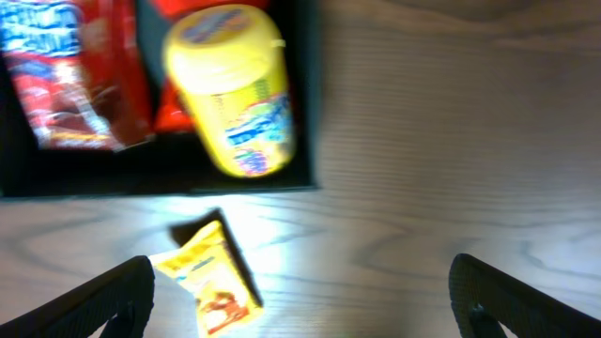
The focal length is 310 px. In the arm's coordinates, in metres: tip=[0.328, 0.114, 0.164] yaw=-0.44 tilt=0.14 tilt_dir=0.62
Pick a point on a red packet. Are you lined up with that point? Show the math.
Red packet: at (69, 51)
Where the gripper would land: (286, 166)
Offset right in the picture ≈ -0.130 m
Offset up in the picture ≈ 0.072 m
Picture right, in the arm's axes = (cos(yaw), sin(yaw)) = (cos(-0.44), sin(-0.44)) = (0.905, -0.426)
Picture up, in the arm's axes = (-sin(yaw), cos(yaw)) = (0.426, 0.905)
Move = offset right * picture right + offset up * picture up = -0.130 * (0.905, -0.426) + 0.072 * (0.426, 0.905) = (-0.087, 0.121) m
New position = tip + move = (0.328, 0.114) + (-0.087, 0.121) = (0.241, 0.235) m
Length of the move = sqrt((-0.087)^2 + 0.121^2) = 0.149 m
Lined up (within 0.02 m)? 0.149 >= 0.02, so no
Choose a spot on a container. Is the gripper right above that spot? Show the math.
Container: at (165, 168)
Where the gripper would land: (286, 166)
Offset right in the picture ≈ -0.093 m
Offset up in the picture ≈ -0.011 m
Picture right, in the arm's axes = (cos(yaw), sin(yaw)) = (cos(-0.44), sin(-0.44)) = (0.905, -0.426)
Picture up, in the arm's axes = (-sin(yaw), cos(yaw)) = (0.426, 0.905)
Move = offset right * picture right + offset up * picture up = -0.093 * (0.905, -0.426) + (-0.011) * (0.426, 0.905) = (-0.089, 0.030) m
New position = tip + move = (0.328, 0.114) + (-0.089, 0.030) = (0.239, 0.144) m
Length of the move = sqrt((-0.089)^2 + 0.030^2) = 0.094 m
Lined up (within 0.02 m)? 0.094 >= 0.02, so no
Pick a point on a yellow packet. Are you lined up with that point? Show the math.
Yellow packet: at (205, 266)
Where the gripper would land: (286, 166)
Offset right in the picture ≈ -0.071 m
Offset up in the picture ≈ -0.103 m
Picture right, in the arm's axes = (cos(yaw), sin(yaw)) = (cos(-0.44), sin(-0.44)) = (0.905, -0.426)
Picture up, in the arm's axes = (-sin(yaw), cos(yaw)) = (0.426, 0.905)
Move = offset right * picture right + offset up * picture up = -0.071 * (0.905, -0.426) + (-0.103) * (0.426, 0.905) = (-0.108, -0.063) m
New position = tip + move = (0.328, 0.114) + (-0.108, -0.063) = (0.220, 0.051) m
Length of the move = sqrt((-0.108)^2 + (-0.063)^2) = 0.125 m
Lined up (within 0.02 m)? 0.125 >= 0.02, so no
